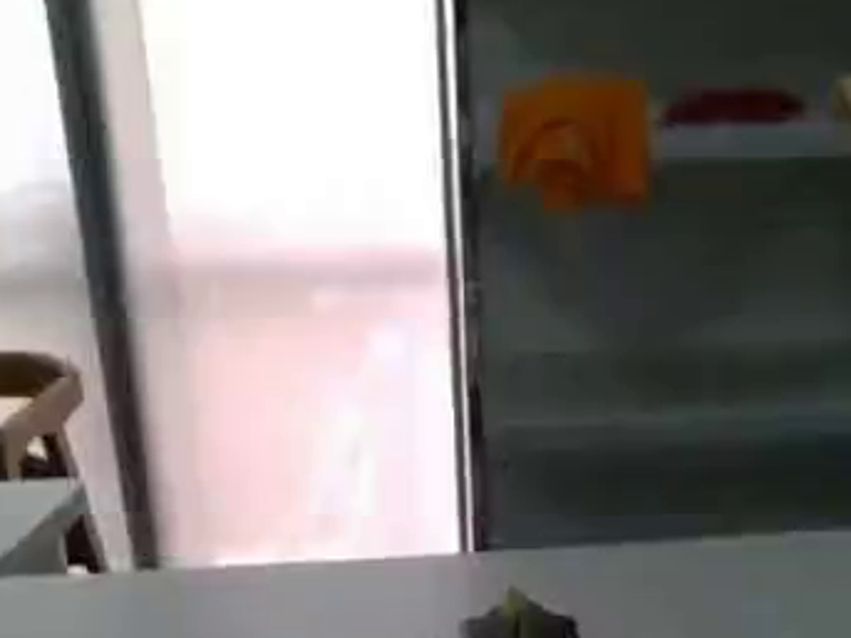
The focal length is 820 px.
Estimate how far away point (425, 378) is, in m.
1.642
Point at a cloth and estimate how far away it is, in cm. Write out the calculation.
Position in the image: (576, 122)
Opposite edges: (499, 143), (648, 143)
Size in pixels = 648 - 499 = 149 px
True size ≈ 18.1 cm
Distance from the camera = focal length × true size / size in pixels = 820 × 18.1 / 149 = 99.6 cm
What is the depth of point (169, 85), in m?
1.511
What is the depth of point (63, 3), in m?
1.473
